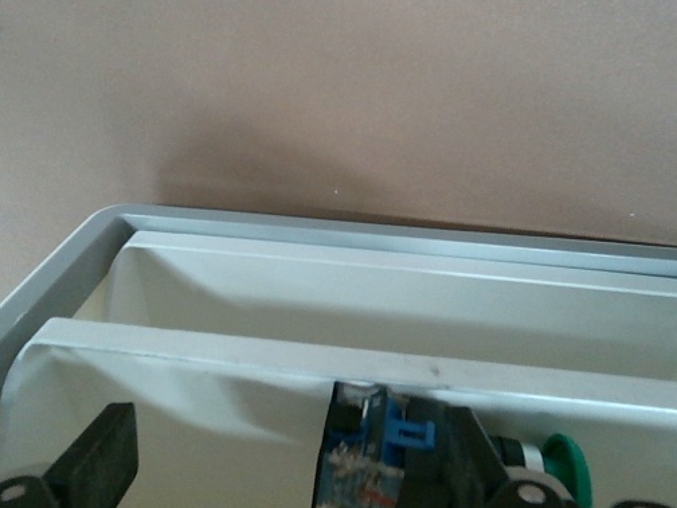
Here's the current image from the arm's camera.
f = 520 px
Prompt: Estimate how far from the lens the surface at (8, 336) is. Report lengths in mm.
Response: 164 millimeters.

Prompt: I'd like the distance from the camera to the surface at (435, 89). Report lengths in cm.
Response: 20.1 centimeters.

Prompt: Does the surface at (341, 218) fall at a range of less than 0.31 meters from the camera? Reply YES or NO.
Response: YES.

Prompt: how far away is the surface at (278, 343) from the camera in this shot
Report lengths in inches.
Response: 6.6 inches.

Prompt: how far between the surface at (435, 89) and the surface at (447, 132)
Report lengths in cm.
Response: 1.8 centimeters.

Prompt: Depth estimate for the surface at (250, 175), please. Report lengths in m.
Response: 0.233 meters.

